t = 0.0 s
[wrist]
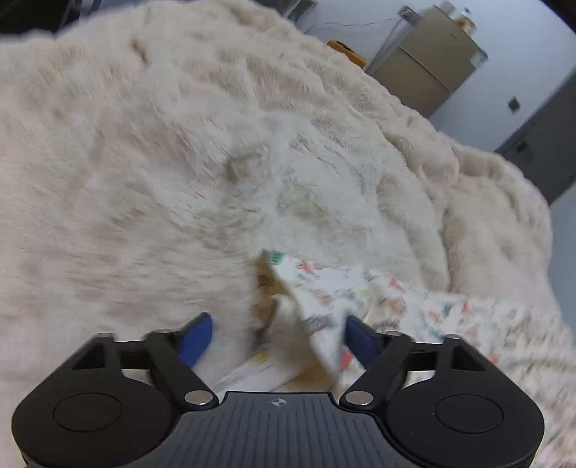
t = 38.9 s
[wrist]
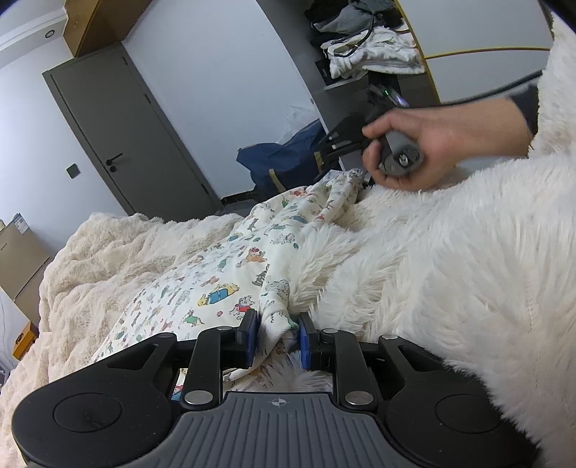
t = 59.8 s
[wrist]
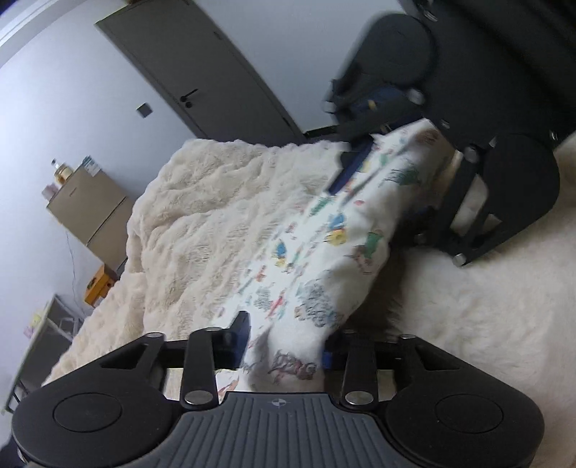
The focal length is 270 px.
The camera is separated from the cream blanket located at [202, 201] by 0.597 metres.
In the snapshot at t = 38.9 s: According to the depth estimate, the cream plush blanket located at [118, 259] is 0.617 metres from the camera.
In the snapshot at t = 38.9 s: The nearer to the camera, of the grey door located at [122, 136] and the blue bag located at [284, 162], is the blue bag.
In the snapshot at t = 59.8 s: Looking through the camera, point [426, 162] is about 0.164 metres away.
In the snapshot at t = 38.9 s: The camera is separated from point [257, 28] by 1.203 metres.
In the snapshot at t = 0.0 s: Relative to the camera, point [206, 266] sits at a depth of 0.169 metres.
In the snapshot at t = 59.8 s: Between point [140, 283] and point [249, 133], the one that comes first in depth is point [140, 283].
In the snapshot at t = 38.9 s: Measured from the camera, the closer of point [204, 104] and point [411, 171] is point [411, 171].
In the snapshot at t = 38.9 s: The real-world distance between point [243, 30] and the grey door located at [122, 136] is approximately 1.252 metres.
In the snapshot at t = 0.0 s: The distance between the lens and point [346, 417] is 0.053 metres.
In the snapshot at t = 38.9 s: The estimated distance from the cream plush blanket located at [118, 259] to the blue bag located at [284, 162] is 0.915 metres.
